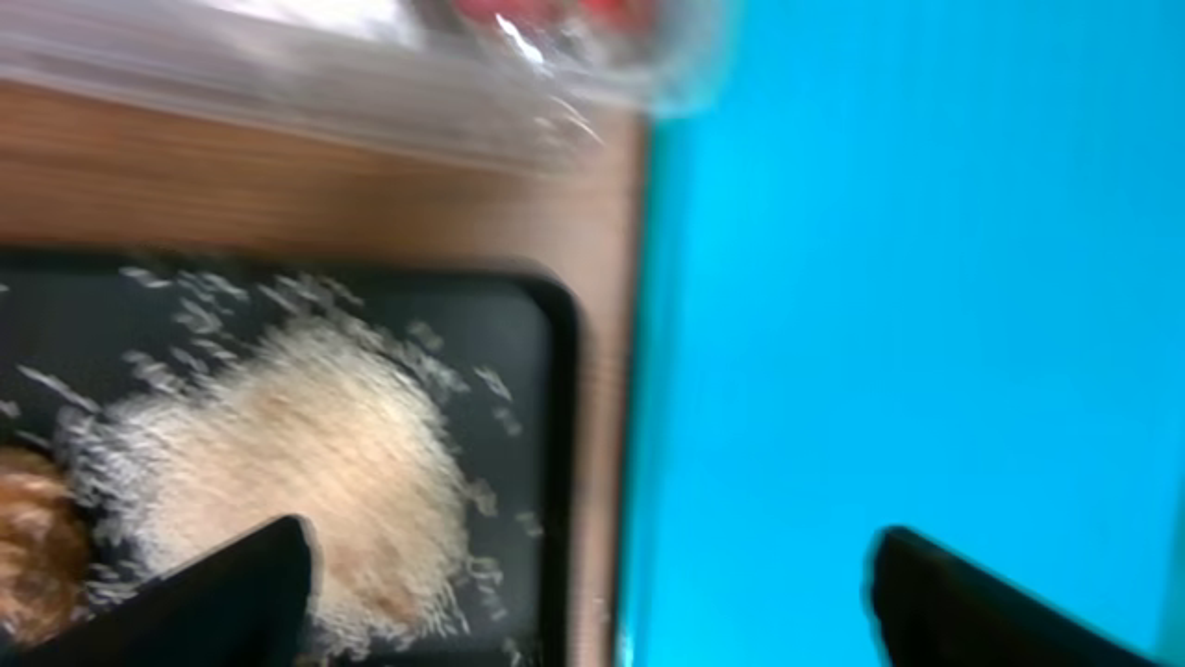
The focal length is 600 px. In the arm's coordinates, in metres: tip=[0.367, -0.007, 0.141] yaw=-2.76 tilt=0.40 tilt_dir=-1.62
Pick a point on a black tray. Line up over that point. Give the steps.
Black tray: at (84, 314)
Where the gripper would land: (528, 387)
Offset right in the image ≈ -0.154 m
Offset up in the image ≈ 0.030 m
Image right, in the arm's axes = (cos(yaw), sin(yaw)) = (cos(-2.76), sin(-2.76)) = (-0.928, -0.372)
Image up, in the arm's axes = (-sin(yaw), cos(yaw)) = (0.372, -0.928)
Move = offset right · image right + offset up · image up = -0.154 · (-0.928, -0.372) + 0.030 · (0.372, -0.928) = (0.154, 0.029) m
New position = tip + move = (0.367, -0.007) + (0.154, 0.029) = (0.521, 0.022) m
Distance to move = √(0.154² + 0.029²) = 0.157 m
Lined up before the move (within 0.02 m)? 0.157 ≥ 0.02, so no
